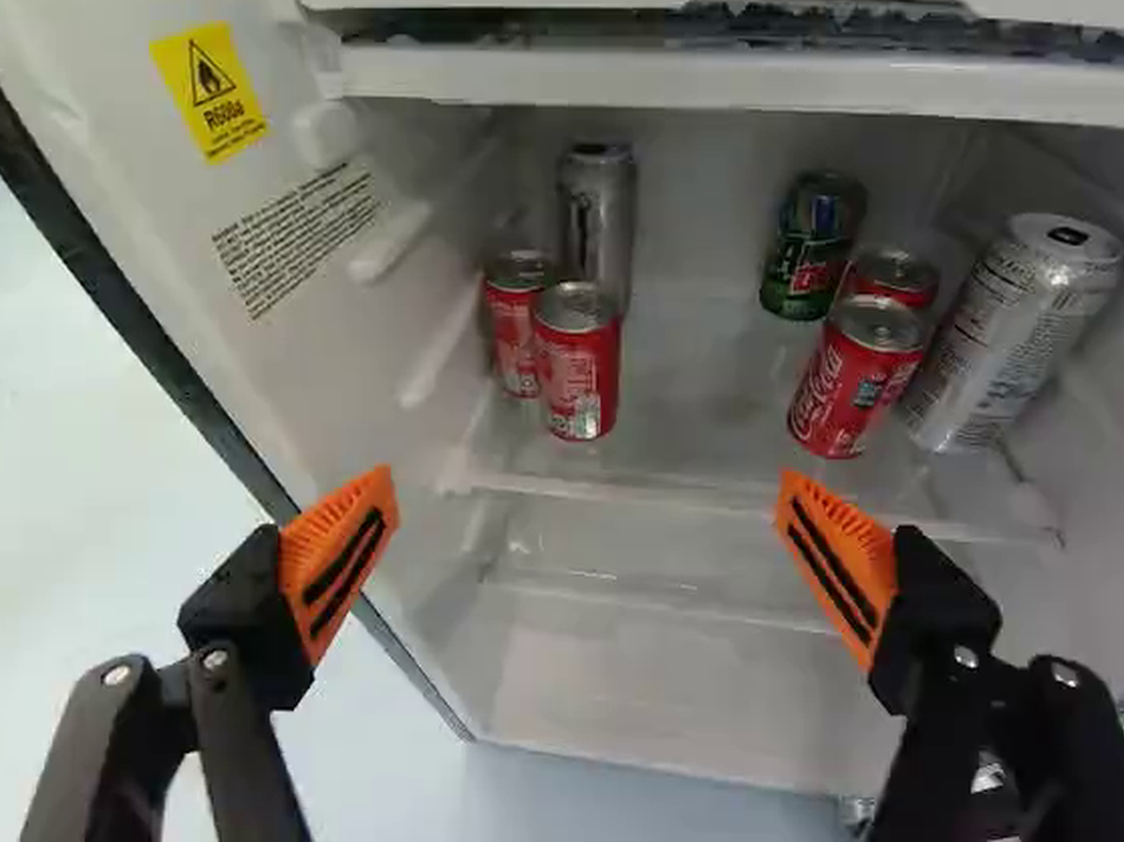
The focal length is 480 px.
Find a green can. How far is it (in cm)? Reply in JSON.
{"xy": [810, 246], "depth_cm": 40.5}
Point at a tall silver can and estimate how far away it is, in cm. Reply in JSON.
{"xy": [1012, 335], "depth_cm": 27.2}
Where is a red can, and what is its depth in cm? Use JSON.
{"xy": [579, 365], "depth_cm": 30.7}
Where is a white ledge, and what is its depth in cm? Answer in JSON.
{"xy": [730, 73], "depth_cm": 16.0}
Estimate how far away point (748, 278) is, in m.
0.49
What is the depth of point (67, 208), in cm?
12.3
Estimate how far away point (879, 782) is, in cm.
48.3
